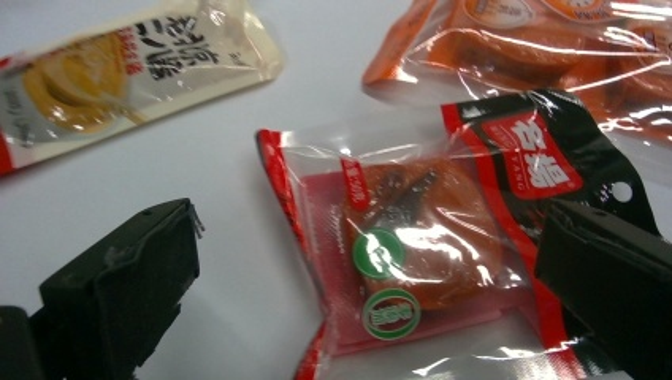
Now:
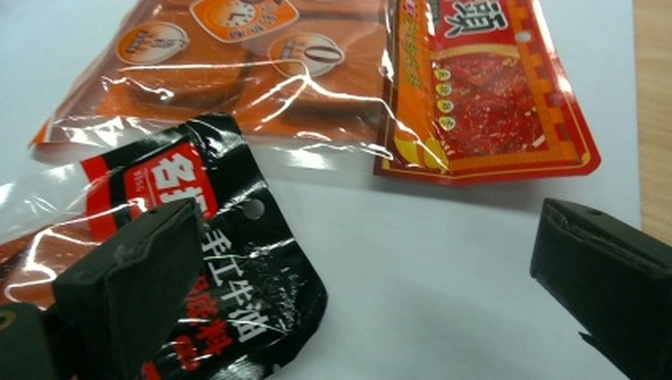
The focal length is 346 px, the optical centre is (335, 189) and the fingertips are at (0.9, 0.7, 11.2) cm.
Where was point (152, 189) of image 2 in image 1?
[519, 147]
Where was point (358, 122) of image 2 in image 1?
out of view
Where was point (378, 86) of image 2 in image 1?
out of view
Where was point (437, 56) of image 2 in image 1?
out of view
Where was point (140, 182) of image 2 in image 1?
[504, 137]
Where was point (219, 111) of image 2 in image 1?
[556, 88]
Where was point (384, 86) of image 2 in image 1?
out of view
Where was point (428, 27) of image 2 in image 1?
out of view
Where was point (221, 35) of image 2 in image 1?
[567, 13]
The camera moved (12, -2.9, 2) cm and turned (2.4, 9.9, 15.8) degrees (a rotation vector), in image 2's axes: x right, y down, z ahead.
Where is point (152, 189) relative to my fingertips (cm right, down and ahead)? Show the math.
Match in image 1: (519, 147)
Lens distortion: small
Corrected for the turn = (519, 147) rotated by (-2.4, -9.9, -15.8) degrees = (433, 127)
Shift in x = 433 − 152 = 281 px
Pixels from centre = 433 − 335 = 98 px
Depth = (focal length × move right − pixels from centre × move ahead) ÷ shift = (346 × 12 − 98 × 2) ÷ 281 = (4152 − 196) ÷ 281 = 3956 ÷ 281 = 14.1 cm
Right of the camera = (x − centre x) × depth ÷ focal length = (152 − 335) × 14.1 ÷ 346 = -7.5 cm
Down from the camera = (y − centre y) × depth ÷ focal length = (189 − 189) × 14.1 ÷ 346 = 0.0 cm
From the fingertips = (right, down, depth) − fingertips = (-7.5, 0.0, 14.1) − (0.9, 0.7, 11.2) = (-8.4, -0.7, 2.9) cm
Between the fingers? no
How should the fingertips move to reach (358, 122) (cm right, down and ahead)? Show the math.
Match in image 1: out of view, so can't triangulate
Estimated depth ≈ 16.4 cm
Right of the camera = (x − centre x) × depth ÷ focal length = (358 − 335) × 16.4 ÷ 346 = 1.1 cm
Down from the camera = (y − centre y) × depth ÷ focal length = (122 − 189) × 16.4 ÷ 346 = -3.2 cm
From the fingertips = (right, down, depth) − fingertips = (1.1, -3.2, 16.4) − (0.9, 0.7, 11.2) = (0.2, -3.9, 5.2) cm
Between the fingers? no
